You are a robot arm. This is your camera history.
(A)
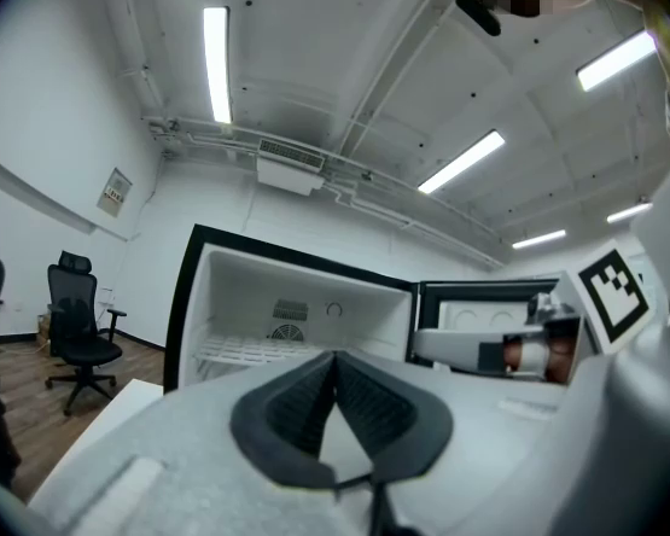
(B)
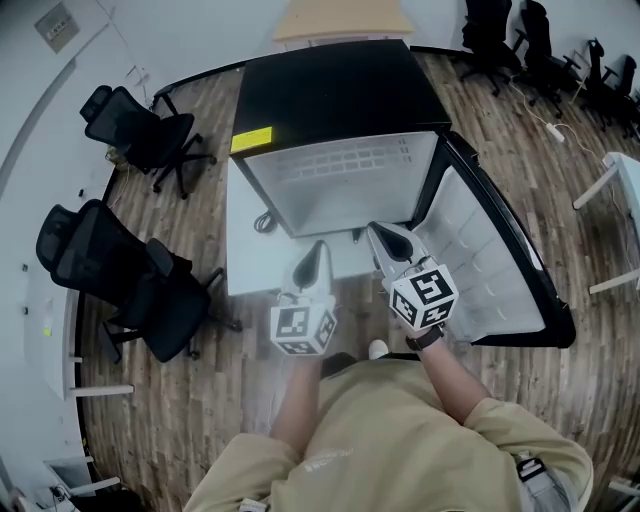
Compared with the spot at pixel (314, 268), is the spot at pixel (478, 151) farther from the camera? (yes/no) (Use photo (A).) yes
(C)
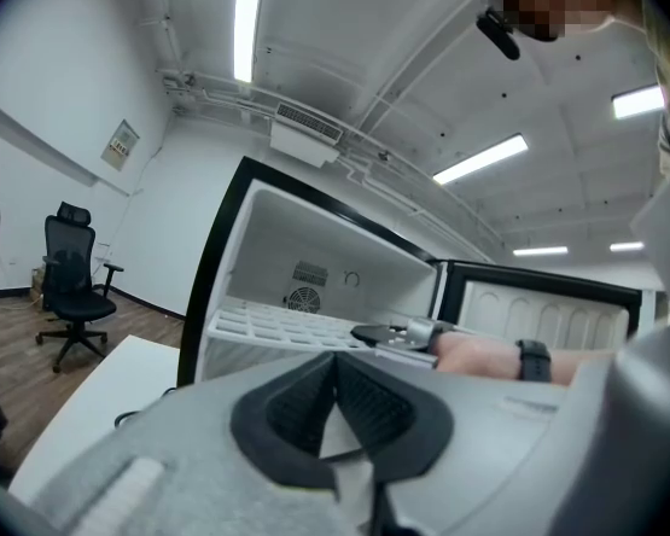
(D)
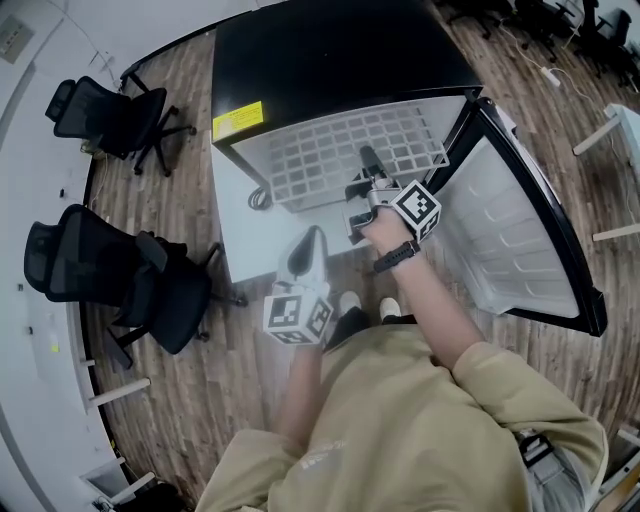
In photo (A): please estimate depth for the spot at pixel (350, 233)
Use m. 3.12 metres
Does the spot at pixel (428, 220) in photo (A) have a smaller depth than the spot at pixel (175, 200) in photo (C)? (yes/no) no
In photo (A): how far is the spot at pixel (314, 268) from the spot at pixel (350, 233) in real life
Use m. 2.92 metres
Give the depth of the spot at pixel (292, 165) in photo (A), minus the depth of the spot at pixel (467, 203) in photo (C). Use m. -1.06 metres
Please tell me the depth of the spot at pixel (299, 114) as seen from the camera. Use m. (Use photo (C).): 1.82 metres
